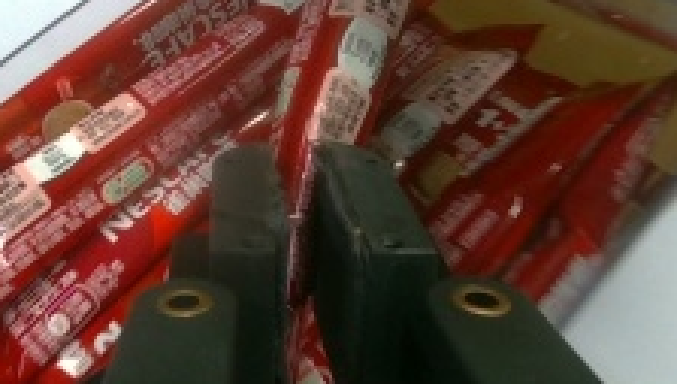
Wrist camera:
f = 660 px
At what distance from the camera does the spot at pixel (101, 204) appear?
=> 142mm
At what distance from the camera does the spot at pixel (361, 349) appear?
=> 79mm
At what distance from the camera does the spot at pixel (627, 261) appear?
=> 218mm
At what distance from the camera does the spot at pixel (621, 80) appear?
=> 152mm
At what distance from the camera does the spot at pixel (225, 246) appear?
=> 77mm
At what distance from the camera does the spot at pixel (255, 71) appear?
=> 160mm
